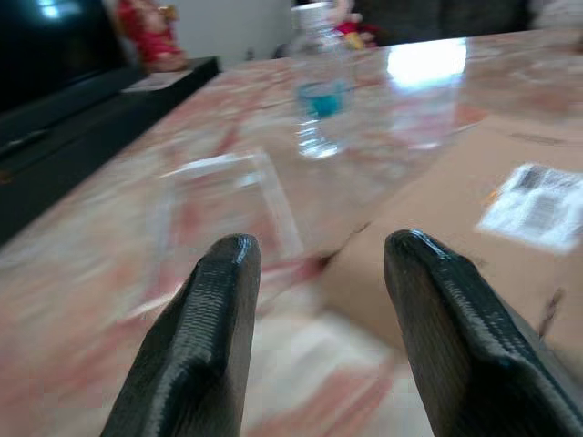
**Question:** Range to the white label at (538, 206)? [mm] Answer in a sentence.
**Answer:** In this image, the depth of the white label at (538, 206) is roughly 243mm.

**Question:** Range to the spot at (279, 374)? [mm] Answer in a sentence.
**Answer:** In this image, the depth of the spot at (279, 374) is roughly 182mm.

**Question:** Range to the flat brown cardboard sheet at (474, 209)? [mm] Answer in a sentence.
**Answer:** In this image, the depth of the flat brown cardboard sheet at (474, 209) is roughly 248mm.

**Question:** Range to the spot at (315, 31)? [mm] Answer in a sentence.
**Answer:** In this image, the depth of the spot at (315, 31) is roughly 325mm.

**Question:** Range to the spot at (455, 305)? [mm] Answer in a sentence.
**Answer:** In this image, the depth of the spot at (455, 305) is roughly 63mm.

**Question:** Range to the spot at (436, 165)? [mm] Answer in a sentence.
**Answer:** In this image, the depth of the spot at (436, 165) is roughly 307mm.

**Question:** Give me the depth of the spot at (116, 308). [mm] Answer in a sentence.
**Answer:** Along the camera's viewing axis, the spot at (116, 308) is 241mm out.

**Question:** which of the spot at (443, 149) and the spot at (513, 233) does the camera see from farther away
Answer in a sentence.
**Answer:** Of the pair the spot at (443, 149) and the spot at (513, 233), the one farther out is the spot at (443, 149).

